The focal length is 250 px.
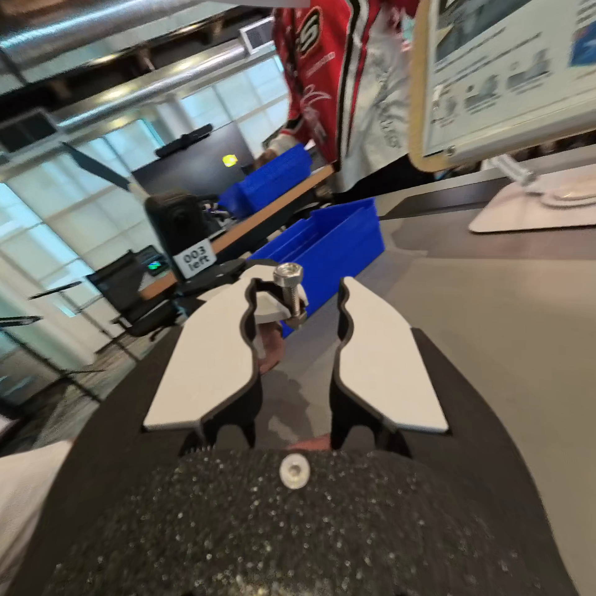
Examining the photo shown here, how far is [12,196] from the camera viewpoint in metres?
3.594

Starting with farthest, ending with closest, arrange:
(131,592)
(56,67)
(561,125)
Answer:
(56,67)
(561,125)
(131,592)

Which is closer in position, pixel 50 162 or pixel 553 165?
pixel 553 165

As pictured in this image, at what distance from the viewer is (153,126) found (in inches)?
164.20

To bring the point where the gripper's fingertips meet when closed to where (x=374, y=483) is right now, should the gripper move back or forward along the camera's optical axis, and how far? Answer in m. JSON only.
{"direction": "back", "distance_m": 0.096}

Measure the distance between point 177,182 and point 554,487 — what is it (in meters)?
4.189

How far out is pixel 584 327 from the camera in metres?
0.206

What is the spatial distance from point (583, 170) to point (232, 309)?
1.780 ft

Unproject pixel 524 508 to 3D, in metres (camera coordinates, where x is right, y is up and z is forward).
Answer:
(0.043, -0.040, 0.048)

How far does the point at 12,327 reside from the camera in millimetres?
3526

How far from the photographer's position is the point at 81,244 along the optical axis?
4.028 metres

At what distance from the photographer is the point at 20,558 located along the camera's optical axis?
0.943 feet

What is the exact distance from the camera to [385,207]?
0.689 meters

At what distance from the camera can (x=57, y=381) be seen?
11.792 ft

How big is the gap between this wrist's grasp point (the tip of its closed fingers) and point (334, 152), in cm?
92.9

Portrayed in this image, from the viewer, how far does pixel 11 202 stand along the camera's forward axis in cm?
359.5

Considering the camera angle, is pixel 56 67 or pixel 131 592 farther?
pixel 56 67

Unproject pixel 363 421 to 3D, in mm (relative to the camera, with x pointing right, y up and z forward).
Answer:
(18, -33, 68)

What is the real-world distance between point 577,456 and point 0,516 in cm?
52.1

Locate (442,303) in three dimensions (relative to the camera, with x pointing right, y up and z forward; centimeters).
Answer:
(17.5, -0.7, 30.4)

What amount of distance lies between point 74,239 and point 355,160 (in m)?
4.890

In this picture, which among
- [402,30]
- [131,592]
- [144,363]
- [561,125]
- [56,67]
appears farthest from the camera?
[56,67]

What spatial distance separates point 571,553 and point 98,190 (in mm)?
5446

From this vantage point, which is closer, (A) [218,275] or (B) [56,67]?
(A) [218,275]

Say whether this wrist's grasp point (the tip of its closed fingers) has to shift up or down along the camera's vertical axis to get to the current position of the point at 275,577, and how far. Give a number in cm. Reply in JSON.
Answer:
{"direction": "down", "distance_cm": 5.2}

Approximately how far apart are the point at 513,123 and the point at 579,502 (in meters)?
0.339

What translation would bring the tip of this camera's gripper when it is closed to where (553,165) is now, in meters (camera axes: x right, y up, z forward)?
(0.436, 0.217, 0.283)
